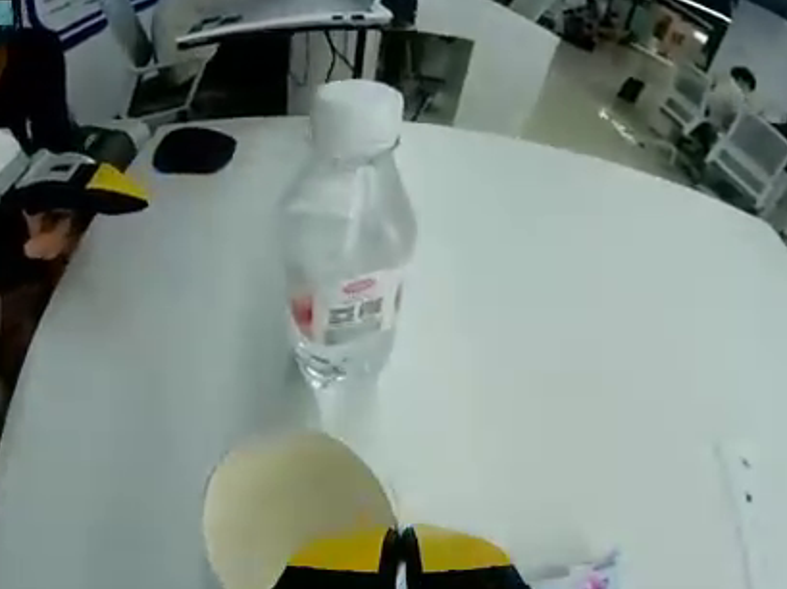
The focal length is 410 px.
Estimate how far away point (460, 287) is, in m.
0.318
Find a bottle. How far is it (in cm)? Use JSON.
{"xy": [345, 214], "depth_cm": 14.8}
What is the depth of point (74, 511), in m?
0.179
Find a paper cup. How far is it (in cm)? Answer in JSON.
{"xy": [285, 491], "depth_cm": 12.1}
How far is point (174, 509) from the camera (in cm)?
19.6
